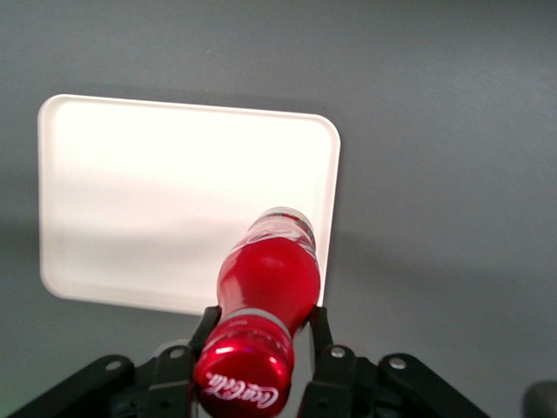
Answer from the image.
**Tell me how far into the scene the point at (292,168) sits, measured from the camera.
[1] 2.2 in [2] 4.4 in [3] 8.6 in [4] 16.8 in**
4

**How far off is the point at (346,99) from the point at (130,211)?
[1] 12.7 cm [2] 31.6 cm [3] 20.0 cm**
2

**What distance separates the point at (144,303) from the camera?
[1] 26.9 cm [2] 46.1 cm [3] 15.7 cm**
2

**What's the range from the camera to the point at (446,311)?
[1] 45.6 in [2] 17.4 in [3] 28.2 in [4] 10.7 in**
2

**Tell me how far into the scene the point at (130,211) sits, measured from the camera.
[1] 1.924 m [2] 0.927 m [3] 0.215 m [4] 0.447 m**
4

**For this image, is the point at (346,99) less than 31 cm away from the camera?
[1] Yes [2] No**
2

